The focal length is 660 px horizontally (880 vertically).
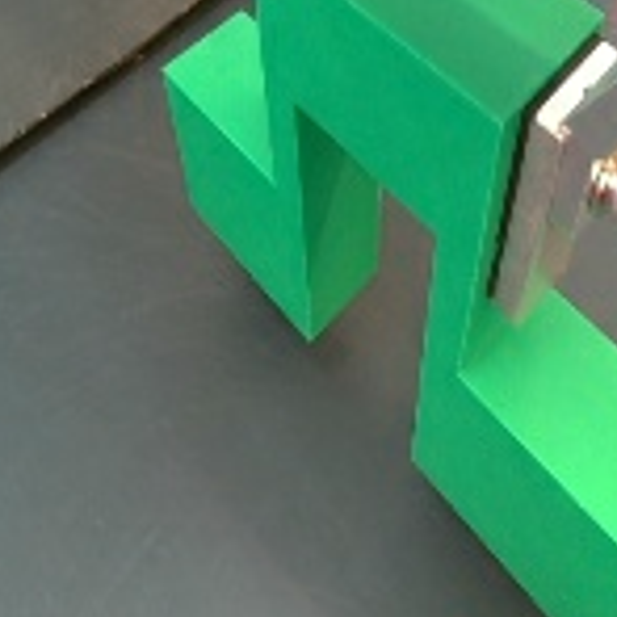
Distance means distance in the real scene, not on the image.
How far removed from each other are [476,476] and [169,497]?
0.093m

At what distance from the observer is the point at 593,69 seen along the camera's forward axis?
0.371ft

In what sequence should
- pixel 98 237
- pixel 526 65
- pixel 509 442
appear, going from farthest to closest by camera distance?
pixel 98 237 > pixel 509 442 > pixel 526 65

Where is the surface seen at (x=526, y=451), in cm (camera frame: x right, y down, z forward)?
(4.9, 2.4, 14.5)

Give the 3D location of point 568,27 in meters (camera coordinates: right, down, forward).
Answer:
(0.048, -0.039, 0.118)

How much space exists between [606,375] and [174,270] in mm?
154

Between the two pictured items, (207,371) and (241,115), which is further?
(207,371)

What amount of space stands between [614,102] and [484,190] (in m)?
0.026

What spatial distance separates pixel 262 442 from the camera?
210 millimetres

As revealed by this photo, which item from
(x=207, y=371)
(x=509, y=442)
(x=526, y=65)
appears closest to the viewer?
(x=526, y=65)

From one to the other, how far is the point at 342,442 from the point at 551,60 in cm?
11.9

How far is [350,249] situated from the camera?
20.8 centimetres

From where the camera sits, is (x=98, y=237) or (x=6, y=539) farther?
(x=98, y=237)

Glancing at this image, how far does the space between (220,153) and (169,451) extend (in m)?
0.072

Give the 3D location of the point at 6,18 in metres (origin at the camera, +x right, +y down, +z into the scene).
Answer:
(-0.122, -0.088, 0.273)

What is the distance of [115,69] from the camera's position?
30.4 centimetres

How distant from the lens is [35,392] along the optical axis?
226 millimetres

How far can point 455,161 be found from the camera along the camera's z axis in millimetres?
121

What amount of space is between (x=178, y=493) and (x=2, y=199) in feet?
0.424

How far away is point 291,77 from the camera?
0.154 meters

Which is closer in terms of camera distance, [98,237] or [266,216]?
[266,216]

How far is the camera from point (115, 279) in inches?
9.70

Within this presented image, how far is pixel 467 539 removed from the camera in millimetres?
189
